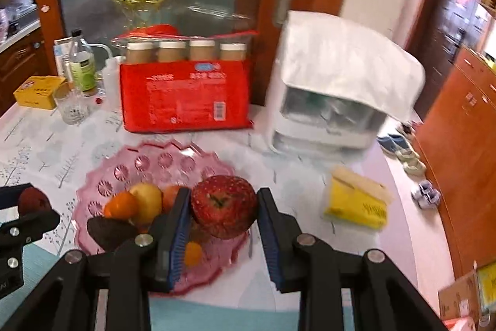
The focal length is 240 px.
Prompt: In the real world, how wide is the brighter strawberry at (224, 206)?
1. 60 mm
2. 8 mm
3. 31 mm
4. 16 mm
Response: 3

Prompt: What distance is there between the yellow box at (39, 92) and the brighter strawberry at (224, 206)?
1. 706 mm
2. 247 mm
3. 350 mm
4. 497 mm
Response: 1

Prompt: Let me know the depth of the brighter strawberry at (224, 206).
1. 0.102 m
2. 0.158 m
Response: 1

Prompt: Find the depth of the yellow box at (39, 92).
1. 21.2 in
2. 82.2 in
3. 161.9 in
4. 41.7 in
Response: 1

